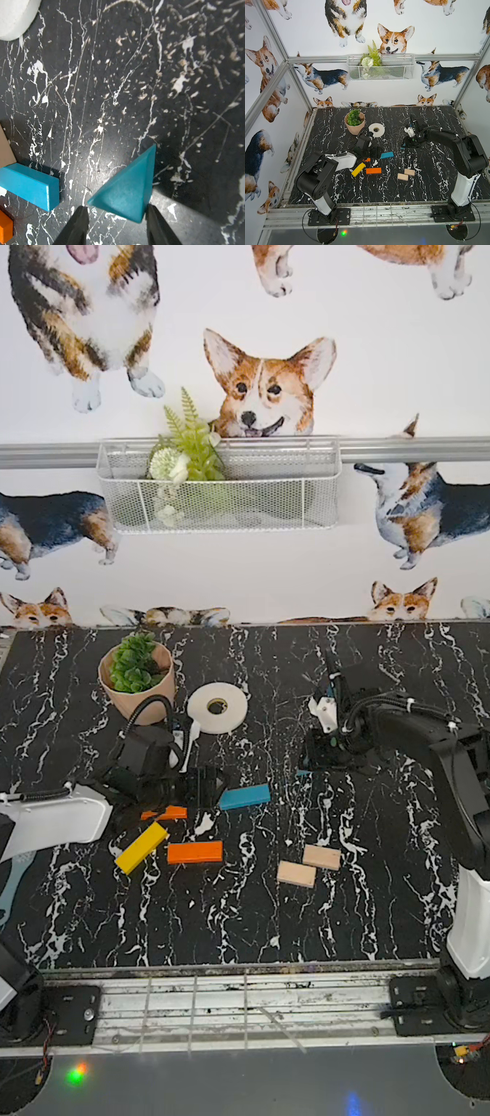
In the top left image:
(1) The gripper should point straight at the teal triangle @ column 126, row 190. How far must it move in each in-plane direction (centimetres)?
Solution: right by 0.5; up by 2.2
